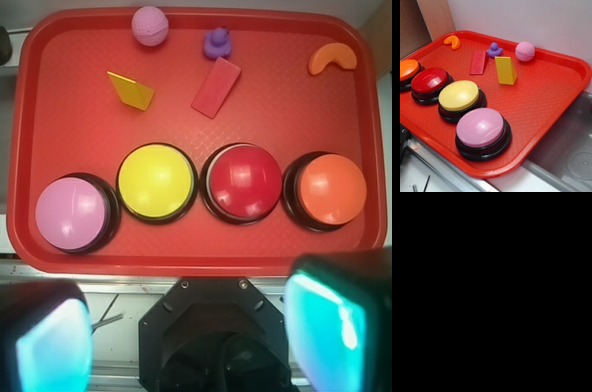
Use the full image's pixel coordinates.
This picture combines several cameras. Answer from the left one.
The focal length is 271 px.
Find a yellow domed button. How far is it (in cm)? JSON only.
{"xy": [156, 181], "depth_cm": 26.1}
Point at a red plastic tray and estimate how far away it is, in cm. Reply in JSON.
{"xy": [33, 123], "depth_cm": 29.7}
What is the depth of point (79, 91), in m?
0.300
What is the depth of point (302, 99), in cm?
30.7
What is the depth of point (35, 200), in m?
0.289
